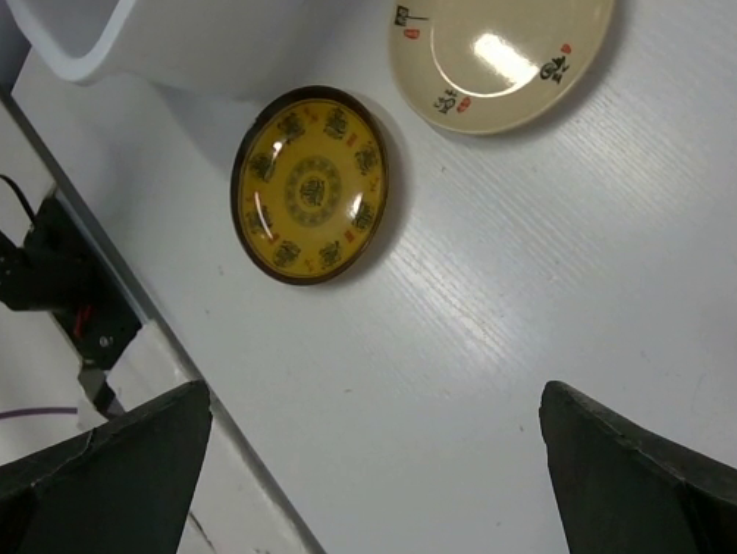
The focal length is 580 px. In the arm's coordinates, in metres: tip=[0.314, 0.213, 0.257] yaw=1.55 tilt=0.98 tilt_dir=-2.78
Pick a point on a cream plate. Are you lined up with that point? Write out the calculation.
Cream plate: at (488, 44)
Where the gripper would land if it went straight down: (579, 349)
Error right in the image ~ -0.056 m
Error up in the image ~ 0.200 m
Image right, in the arm's axes = (cos(yaw), sin(yaw)) = (cos(1.55), sin(1.55)) = (0.021, 1.000)
Image up, in the arm's axes = (-sin(yaw), cos(yaw)) = (-1.000, 0.021)
Move = error right * image right + error up * image up = -0.056 * (0.021, 1.000) + 0.200 * (-1.000, 0.021) = (-0.201, -0.052) m
Target = tip + move = (0.314, 0.213) + (-0.201, -0.052) = (0.113, 0.161) m
Distance to move = sqrt((-0.201)**2 + (-0.052)**2) = 0.208 m
Lined up (within 0.02 m)? 0.208 >= 0.02, so no
